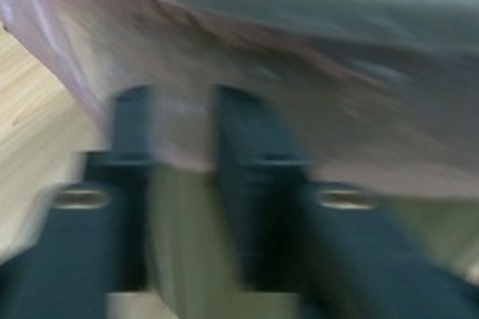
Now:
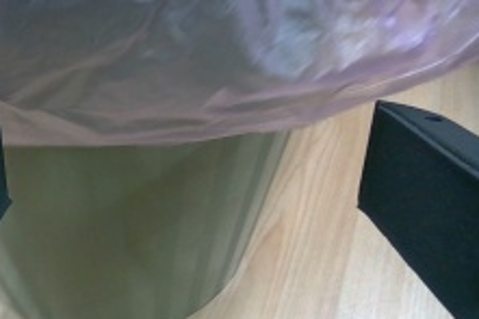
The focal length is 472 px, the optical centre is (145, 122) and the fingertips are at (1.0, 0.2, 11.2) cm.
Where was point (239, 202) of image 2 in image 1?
[478, 251]
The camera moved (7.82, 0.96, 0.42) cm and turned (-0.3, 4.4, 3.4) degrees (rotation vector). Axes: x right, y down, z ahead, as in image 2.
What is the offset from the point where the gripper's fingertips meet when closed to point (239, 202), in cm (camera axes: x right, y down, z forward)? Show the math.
Same point in image 1: (478, 251)
Lens distortion: small
Corrected for the turn = (478, 251) rotated by (0.3, -4.4, -3.4) degrees = (433, 224)
Shift in x = 433 - 239 = 194 px
Pixels from centre = 433 - 145 = 288 px
Depth = (focal length · move right - pixels from centre · move ahead) / shift = (472 · 7.82 - 288 · 0.42) / 194 = (3691.04 - 120.96) / 194 = 3570.08 / 194 = 18.4 cm
Right of the camera = (x - centre x) · depth / focal length = (239 - 145) · 18.4 / 472 = 3.7 cm
Down from the camera = (y - centre y) · depth / focal length = (202 - 122) · 18.4 / 472 = 3.1 cm
Offset = (right, down, depth) - fingertips = (3.7, 3.1, 18.4) - (1.0, 0.2, 11.2) = (2.7, 2.9, 7.2) cm
Between the fingers? no
